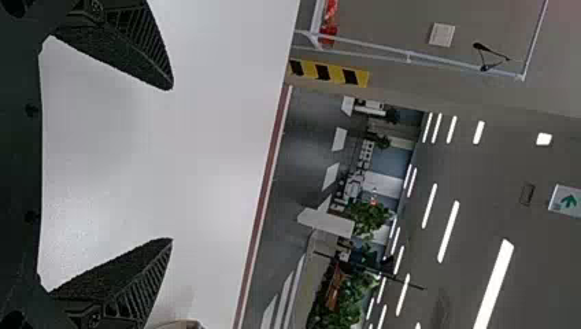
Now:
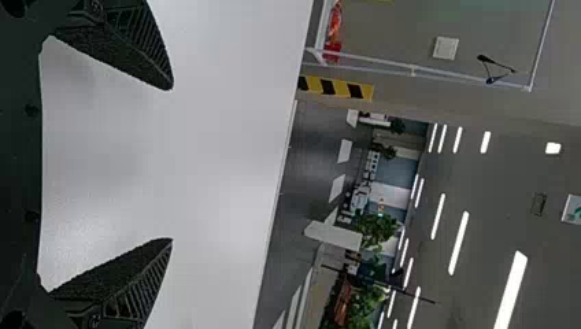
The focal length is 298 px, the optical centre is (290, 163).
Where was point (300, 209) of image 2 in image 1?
[294, 196]
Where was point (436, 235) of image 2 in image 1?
[427, 224]
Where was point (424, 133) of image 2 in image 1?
[418, 122]
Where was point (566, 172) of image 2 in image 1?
[555, 163]
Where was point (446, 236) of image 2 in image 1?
[436, 225]
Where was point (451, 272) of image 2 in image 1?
[440, 260]
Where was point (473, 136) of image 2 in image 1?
[467, 126]
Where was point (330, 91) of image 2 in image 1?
[325, 76]
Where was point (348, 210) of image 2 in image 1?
[341, 198]
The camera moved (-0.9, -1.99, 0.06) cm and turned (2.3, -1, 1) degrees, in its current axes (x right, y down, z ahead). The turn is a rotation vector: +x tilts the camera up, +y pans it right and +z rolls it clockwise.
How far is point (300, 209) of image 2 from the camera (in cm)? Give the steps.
Same point in image 1: (294, 196)
Lens distortion: small
Corrected for the turn = (294, 196) rotated by (-2.3, 1, -1) degrees = (300, 208)
Disparity in y = 208 − 209 = -1 px, too small to triangulate
Depth by eye ≈ 431.5 cm
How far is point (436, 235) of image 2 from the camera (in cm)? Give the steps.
Same point in image 1: (427, 224)
Lens distortion: small
Corrected for the turn = (427, 224) rotated by (-2.3, 1, -1) degrees = (436, 235)
Disparity in x = 436 − 436 = 0 px, too small to triangulate
Depth by eye ≈ 755.6 cm
